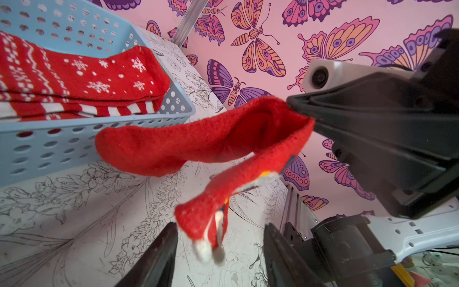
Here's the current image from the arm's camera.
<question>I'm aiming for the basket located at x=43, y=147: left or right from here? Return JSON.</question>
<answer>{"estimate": "left"}</answer>
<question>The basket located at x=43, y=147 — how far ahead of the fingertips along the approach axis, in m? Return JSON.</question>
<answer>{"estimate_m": 0.048}</answer>
